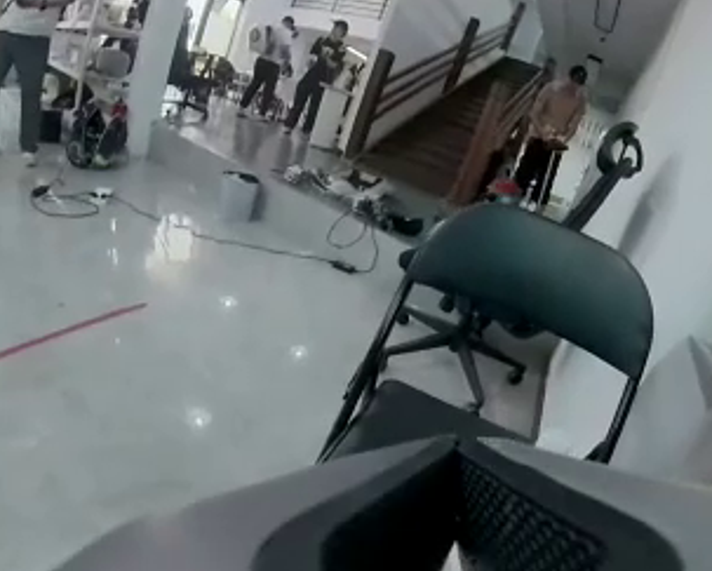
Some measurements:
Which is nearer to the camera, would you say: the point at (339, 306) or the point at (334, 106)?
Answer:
point at (339, 306)
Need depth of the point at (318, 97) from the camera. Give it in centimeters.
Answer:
406
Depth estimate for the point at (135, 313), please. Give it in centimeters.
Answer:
126
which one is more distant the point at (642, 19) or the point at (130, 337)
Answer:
point at (642, 19)
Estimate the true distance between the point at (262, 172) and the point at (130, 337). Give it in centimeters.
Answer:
146
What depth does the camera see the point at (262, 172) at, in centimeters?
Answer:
230
